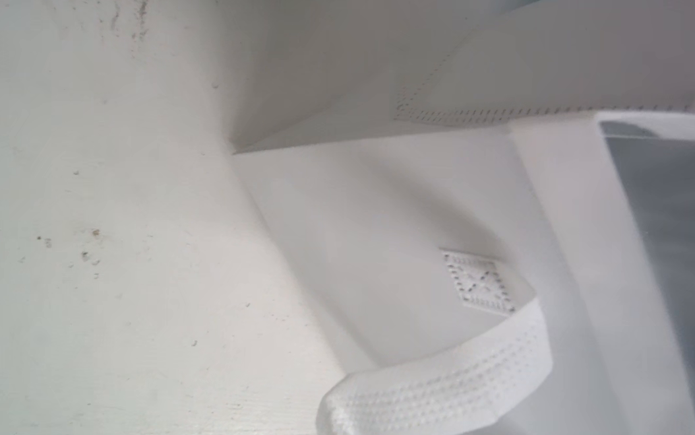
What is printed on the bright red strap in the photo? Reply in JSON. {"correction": "The strap is white, not bright red", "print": "none visible"}
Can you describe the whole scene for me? A white fabric item that looks like a bag lies on a pale surface with some dark specks and scuffs. A white looped strap is attached to it with a small stitched square, and a grey panel shows at the right edge. The picture is slightly blurry.
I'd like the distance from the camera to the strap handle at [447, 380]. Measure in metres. 0.123 m.
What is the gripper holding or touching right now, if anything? Nothing that can be seen
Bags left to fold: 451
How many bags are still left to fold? 451 bags
